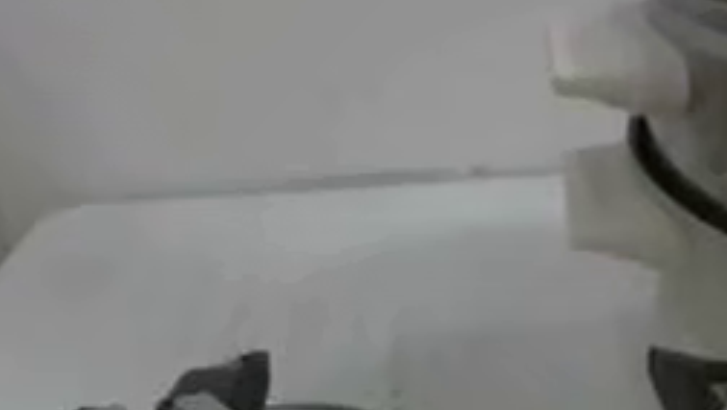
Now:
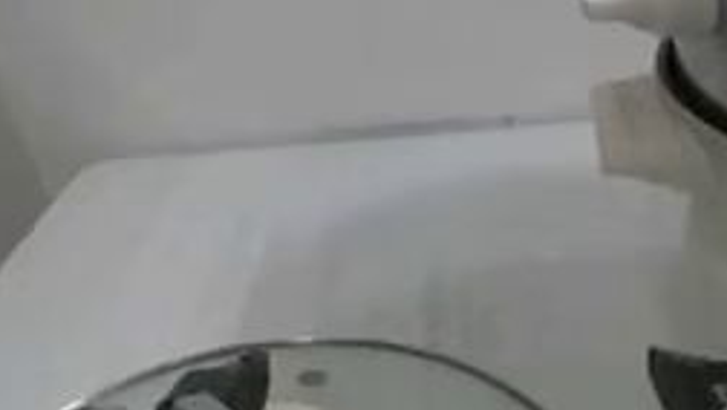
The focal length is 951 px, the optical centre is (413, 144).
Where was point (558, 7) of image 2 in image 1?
[528, 70]
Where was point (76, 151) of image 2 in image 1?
[40, 195]
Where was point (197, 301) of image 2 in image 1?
[158, 359]
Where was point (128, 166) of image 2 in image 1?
[93, 211]
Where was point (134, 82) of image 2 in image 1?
[101, 126]
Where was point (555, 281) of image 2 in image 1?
[523, 344]
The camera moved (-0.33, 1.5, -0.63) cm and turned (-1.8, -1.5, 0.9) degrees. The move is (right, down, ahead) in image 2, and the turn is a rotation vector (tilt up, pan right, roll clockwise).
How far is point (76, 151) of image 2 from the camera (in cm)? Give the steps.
Same point in image 1: (40, 195)
Lens distortion: small
Without the rotation = (40, 195) rotated by (1.8, 1.5, -0.9) degrees = (69, 170)
Parallax in y = 170 - 151 = 19 px
Pixels from centre = 170 - 144 = 26 px
Depth = (focal length * move down - pixels from centre * move ahead) / parallax = (951 * 1.5 - 26 * (-0.63)) / 19 = (1426.5 - (-16.38)) / 19 = 1442.88 / 19 = 75.9 cm
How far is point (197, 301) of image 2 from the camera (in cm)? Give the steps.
Same point in image 1: (158, 359)
Lens distortion: small
Without the rotation = (158, 359) rotated by (1.8, 1.5, -0.9) degrees = (189, 330)
Parallax in y = 330 - 301 = 29 px
Pixels from centre = 330 - 144 = 186 px
Depth = (focal length * move down - pixels from centre * move ahead) / parallax = (951 * 1.5 - 186 * (-0.63)) / 29 = (1426.5 - (-117.18)) / 29 = 1543.68 / 29 = 53.2 cm
